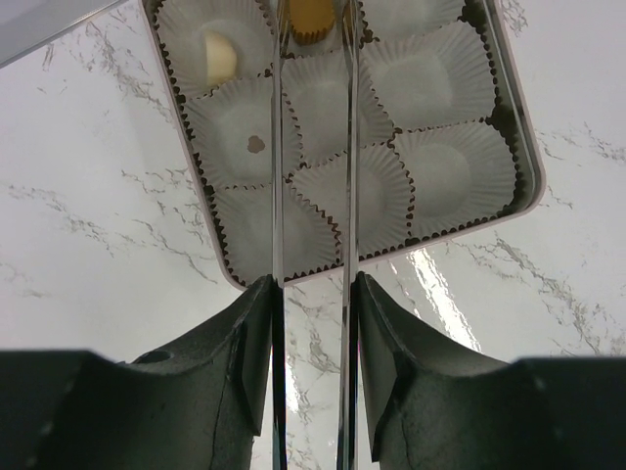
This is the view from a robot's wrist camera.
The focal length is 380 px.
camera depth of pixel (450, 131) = 9.0 in
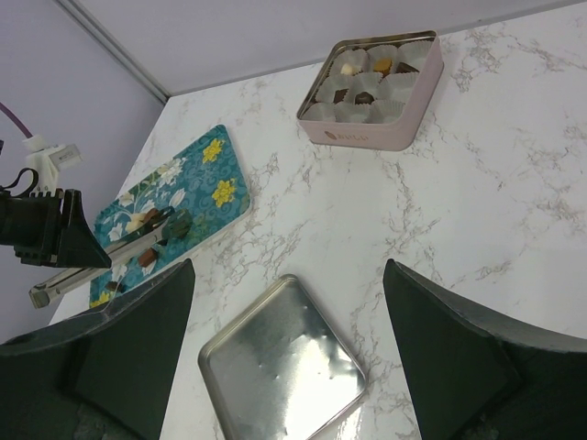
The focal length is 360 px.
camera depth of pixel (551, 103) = 17.4 in
